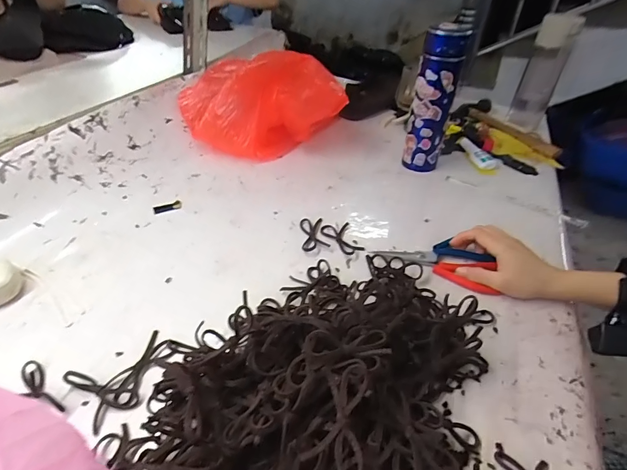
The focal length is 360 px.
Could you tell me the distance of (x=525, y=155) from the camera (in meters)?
0.677

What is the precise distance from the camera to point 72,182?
1.777ft

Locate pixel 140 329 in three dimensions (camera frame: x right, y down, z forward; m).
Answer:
(-0.185, 0.101, 0.383)

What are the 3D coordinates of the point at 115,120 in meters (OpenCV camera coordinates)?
(-0.339, -0.196, 0.613)

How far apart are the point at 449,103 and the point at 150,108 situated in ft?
1.761

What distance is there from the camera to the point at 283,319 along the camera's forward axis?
11.96 inches

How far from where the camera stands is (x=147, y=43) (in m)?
0.919

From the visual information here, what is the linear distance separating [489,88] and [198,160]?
60.69 inches

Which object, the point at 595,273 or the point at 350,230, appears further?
the point at 350,230

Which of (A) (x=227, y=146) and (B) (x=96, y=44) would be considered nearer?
(A) (x=227, y=146)

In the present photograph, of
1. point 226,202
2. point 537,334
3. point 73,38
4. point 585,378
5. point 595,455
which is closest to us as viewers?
point 595,455

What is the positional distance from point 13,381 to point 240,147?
44.8 centimetres

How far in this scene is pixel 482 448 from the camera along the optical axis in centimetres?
30.0

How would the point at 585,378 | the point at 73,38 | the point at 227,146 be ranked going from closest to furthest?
1. the point at 585,378
2. the point at 227,146
3. the point at 73,38

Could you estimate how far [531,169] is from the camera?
2.087 ft

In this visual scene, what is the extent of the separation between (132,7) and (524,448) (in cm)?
141.6

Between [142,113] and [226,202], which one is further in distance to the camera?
[142,113]

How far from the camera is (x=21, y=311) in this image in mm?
395

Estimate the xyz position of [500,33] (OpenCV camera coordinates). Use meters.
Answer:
(0.923, -0.993, 1.761)

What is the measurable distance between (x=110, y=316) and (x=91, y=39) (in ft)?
2.492

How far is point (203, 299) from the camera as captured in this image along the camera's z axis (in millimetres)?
412

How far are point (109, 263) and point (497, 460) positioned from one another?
1.532 feet

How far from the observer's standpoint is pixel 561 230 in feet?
1.790
